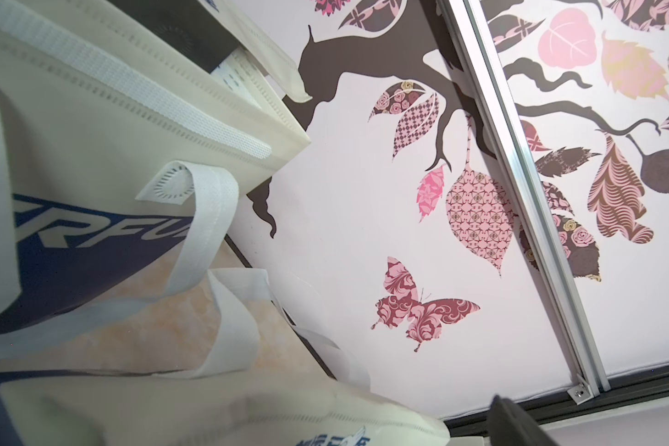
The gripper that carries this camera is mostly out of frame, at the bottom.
Is 79 mm more than the distance from the fingertips to the bag at column 88, row 125? Yes or no?
=> No
